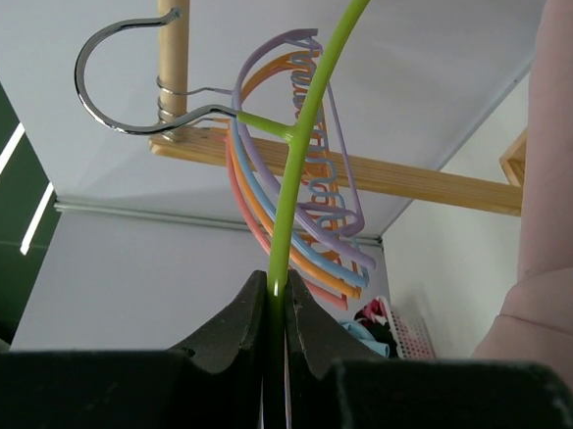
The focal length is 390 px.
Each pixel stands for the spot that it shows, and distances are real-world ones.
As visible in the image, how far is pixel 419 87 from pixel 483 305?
42.0 centimetres

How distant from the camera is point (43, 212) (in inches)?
102.38

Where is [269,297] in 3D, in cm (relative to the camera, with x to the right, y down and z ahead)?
(-0.5, 2.4, 11.0)

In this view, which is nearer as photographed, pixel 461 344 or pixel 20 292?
pixel 461 344

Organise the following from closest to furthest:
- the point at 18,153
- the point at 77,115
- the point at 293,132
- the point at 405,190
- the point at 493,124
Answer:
1. the point at 293,132
2. the point at 405,190
3. the point at 493,124
4. the point at 77,115
5. the point at 18,153

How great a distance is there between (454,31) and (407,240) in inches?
20.62

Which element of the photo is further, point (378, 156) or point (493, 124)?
point (378, 156)

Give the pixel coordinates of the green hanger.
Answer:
(301, 148)

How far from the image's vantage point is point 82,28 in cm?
64.1

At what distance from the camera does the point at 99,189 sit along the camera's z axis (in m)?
1.019

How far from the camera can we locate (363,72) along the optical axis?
704 millimetres

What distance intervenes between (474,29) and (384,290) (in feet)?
2.368

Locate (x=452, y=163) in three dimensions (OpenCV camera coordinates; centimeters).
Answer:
(36.6, -11.3, 84.4)

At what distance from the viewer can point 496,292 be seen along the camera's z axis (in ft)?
2.167

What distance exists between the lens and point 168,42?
1.153 feet

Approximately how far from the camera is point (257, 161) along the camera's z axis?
0.376m

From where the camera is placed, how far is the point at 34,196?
8.170 ft

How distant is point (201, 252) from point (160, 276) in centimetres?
13.0
